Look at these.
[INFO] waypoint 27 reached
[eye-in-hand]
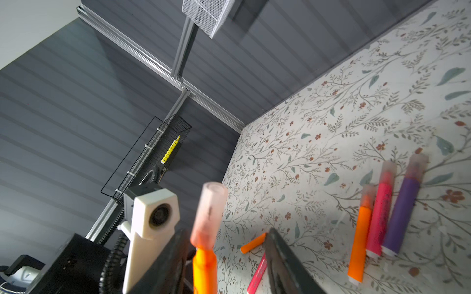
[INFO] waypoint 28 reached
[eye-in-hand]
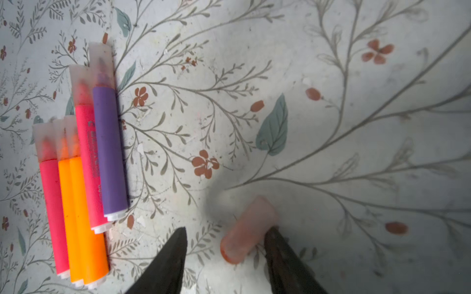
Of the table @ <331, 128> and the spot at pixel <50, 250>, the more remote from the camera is the spot at pixel <50, 250>.
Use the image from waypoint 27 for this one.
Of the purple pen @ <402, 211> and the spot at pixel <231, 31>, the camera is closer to the purple pen @ <402, 211>.
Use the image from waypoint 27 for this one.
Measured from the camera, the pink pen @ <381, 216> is 22.7 cm away.
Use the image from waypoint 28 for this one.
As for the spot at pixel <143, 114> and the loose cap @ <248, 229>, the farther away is the spot at pixel <143, 114>.
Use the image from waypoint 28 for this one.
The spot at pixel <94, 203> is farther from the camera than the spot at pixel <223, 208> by 2.3 cm.
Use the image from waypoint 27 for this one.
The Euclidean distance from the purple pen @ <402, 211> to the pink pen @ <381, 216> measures 2.4 cm.
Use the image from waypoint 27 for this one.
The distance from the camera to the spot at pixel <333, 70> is 50.5 cm.
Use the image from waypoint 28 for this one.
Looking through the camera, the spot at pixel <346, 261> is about 8.3 cm away.
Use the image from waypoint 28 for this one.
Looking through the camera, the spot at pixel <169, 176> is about 12.1 cm away.
